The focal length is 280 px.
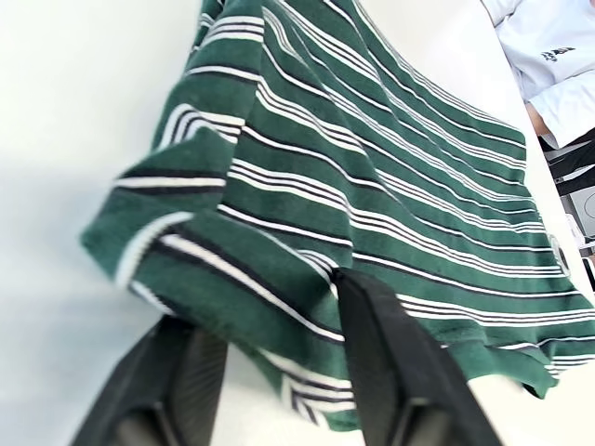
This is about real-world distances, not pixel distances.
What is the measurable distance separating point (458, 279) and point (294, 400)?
142mm

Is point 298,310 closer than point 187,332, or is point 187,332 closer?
point 187,332

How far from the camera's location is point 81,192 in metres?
0.09

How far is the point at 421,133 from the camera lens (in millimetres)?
223

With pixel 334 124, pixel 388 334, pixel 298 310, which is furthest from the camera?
pixel 334 124

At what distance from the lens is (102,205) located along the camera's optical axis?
0.08m

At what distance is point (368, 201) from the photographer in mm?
151

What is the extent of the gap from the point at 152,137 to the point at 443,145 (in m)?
0.23

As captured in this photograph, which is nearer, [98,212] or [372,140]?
[98,212]

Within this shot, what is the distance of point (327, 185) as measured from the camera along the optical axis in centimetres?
13.2

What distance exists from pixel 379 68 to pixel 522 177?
21.2 cm

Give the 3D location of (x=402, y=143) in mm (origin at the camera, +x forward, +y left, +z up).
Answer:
(200, -76, 69)

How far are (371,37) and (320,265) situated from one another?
0.19 m

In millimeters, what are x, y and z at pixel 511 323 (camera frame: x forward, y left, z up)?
(206, -158, -61)

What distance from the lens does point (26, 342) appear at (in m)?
0.07

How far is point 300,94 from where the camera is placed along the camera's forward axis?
142mm

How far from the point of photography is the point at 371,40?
203mm

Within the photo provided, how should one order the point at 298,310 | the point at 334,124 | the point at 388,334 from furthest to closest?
the point at 334,124
the point at 298,310
the point at 388,334

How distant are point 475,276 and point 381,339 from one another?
0.17m

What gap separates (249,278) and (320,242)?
0.162 feet

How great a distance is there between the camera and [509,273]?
226 millimetres

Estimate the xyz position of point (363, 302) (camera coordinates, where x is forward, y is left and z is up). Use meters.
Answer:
(0.071, -0.017, -0.016)
